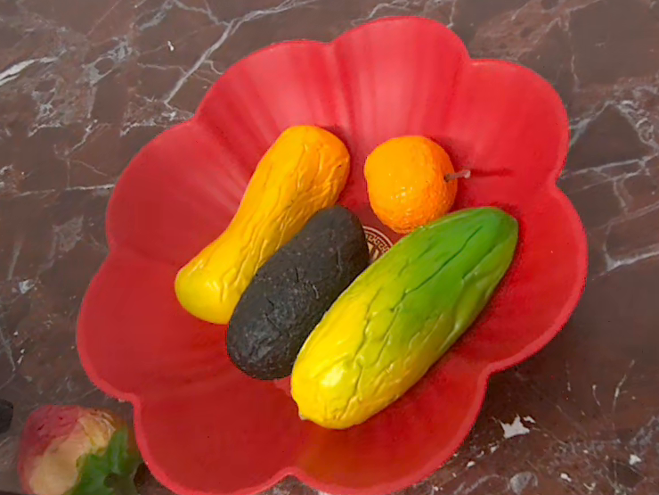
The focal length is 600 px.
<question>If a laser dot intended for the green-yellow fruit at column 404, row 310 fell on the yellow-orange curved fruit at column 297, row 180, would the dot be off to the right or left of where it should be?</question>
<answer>left</answer>
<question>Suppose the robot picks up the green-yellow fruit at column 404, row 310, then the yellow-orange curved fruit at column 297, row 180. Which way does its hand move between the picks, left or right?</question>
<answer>left</answer>
